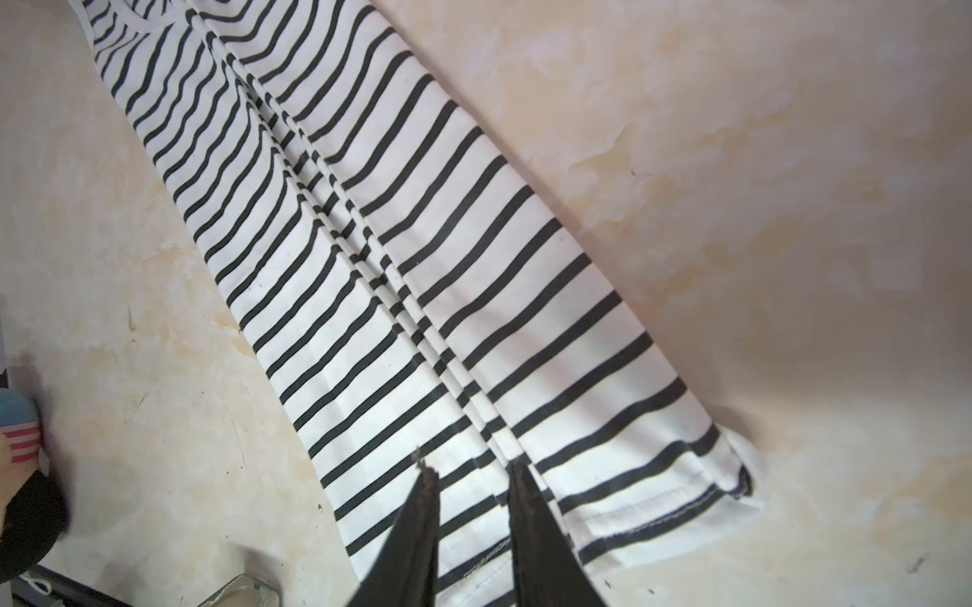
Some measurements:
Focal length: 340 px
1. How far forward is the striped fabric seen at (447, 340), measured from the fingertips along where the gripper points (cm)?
8.5 cm
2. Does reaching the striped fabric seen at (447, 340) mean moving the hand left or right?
left
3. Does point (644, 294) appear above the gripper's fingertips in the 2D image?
yes
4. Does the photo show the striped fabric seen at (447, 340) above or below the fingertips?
above
